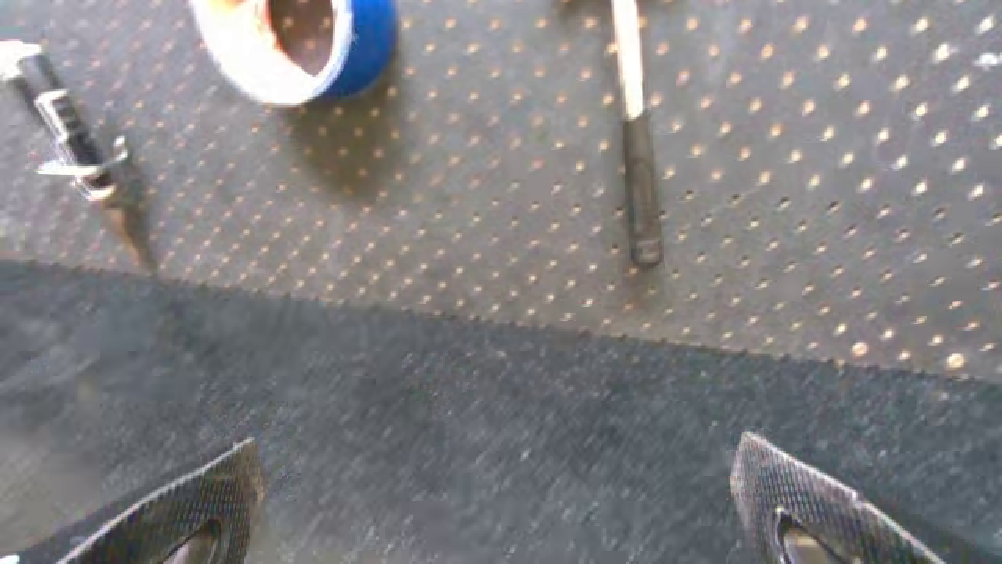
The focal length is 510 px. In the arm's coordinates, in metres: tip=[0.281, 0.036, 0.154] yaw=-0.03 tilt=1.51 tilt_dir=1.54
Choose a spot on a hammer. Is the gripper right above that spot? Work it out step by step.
Hammer: pixel (634, 132)
Spot straight below the gripper: below the picture
Offset right in the picture ≈ 0.071 m
Offset up in the picture ≈ 0.222 m
Picture right, in the arm's axes = (cos(yaw), sin(yaw)) = (cos(-0.03), sin(-0.03)) = (1.000, -0.030)
Picture up, in the arm's axes = (-sin(yaw), cos(yaw)) = (0.030, 1.000)
Move = offset right · picture right + offset up · picture up = 0.071 · (1.000, -0.030) + 0.222 · (0.030, 1.000) = (0.078, 0.220) m
New position = tip + move = (0.281, 0.036) + (0.078, 0.220) = (0.359, 0.256) m
Distance to move = √(0.078² + 0.220²) = 0.233 m
Lined up (within 0.02 m)? 0.233 ≥ 0.02, so no
